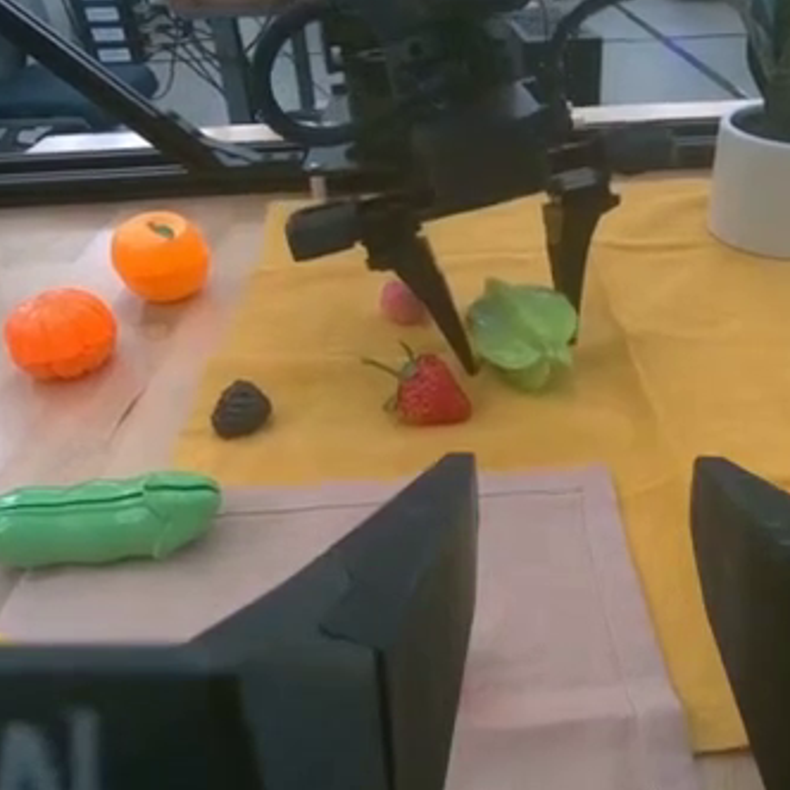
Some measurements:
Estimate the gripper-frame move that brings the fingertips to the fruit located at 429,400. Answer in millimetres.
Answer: left by 46 millimetres, then down by 76 millimetres, then forward by 233 millimetres
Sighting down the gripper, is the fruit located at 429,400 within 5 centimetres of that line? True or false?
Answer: false
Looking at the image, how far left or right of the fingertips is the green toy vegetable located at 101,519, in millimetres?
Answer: left by 159 millimetres
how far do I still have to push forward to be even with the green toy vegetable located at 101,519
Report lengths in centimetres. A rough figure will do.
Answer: 15 centimetres
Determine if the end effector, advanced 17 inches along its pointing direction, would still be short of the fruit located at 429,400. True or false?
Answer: false
